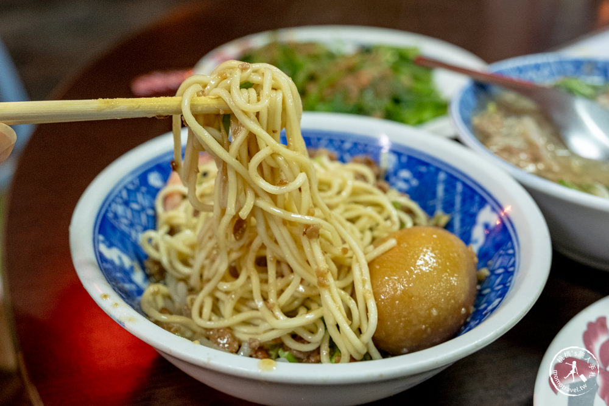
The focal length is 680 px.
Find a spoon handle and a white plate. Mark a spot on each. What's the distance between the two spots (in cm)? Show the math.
Spoon handle: at (480, 75), depth ≈ 34.1 cm
White plate: at (352, 42), depth ≈ 48.5 cm
Offset across the image ≈ 7.3 cm
Depth offset = 48.5 - 34.1 = 14.4 cm
Straight-line distance = sqrt(offset across the image^2 + depth offset^2) = sqrt(7.3^2 + 14.4^2) = 16.1 cm
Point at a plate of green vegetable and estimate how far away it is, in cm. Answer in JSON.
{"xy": [360, 69], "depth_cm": 43.9}
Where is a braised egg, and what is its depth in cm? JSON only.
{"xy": [422, 288], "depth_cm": 23.6}
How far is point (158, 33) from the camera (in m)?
0.476
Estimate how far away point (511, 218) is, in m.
0.250
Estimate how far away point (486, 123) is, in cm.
32.6
